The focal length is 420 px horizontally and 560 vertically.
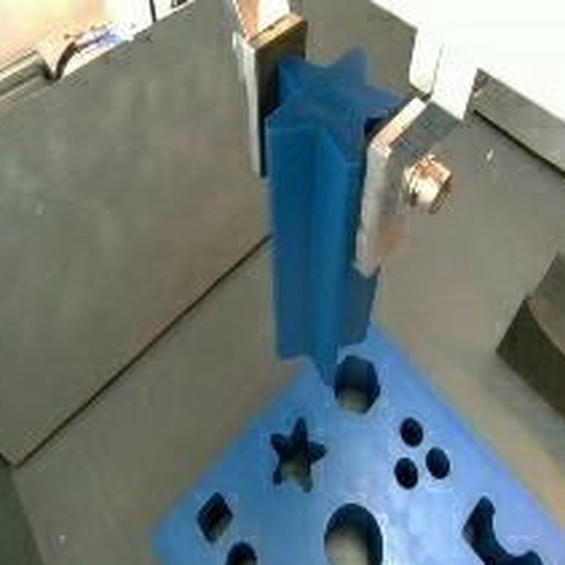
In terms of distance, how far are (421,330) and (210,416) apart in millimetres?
226

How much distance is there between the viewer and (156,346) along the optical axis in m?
0.446

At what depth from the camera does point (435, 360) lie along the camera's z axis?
1.384ft

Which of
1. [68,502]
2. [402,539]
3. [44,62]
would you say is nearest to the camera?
[402,539]

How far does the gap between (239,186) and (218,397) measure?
179 millimetres

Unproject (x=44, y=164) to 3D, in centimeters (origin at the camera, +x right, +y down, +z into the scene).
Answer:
(-21.8, -8.1, 38.7)

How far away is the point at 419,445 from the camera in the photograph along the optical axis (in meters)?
0.334

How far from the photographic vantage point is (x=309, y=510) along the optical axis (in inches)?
12.47

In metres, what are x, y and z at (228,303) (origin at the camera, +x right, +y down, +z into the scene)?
(-0.059, 0.018, 0.465)

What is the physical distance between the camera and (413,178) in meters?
0.108

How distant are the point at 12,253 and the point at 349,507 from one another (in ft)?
1.095

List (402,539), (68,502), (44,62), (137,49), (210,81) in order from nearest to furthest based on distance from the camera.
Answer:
(402,539) < (68,502) < (137,49) < (210,81) < (44,62)

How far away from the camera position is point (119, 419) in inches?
16.17

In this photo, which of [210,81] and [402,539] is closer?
[402,539]

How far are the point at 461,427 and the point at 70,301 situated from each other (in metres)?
0.363

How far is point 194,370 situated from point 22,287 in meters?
0.166

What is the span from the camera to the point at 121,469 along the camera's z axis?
38.8 cm

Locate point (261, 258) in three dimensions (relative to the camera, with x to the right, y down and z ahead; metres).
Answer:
(-0.025, -0.021, 0.491)

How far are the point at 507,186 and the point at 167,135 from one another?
419mm

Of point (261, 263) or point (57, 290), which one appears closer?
point (57, 290)

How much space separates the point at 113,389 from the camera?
0.426 m

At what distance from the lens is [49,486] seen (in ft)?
1.265

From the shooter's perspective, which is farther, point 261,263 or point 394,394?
point 261,263
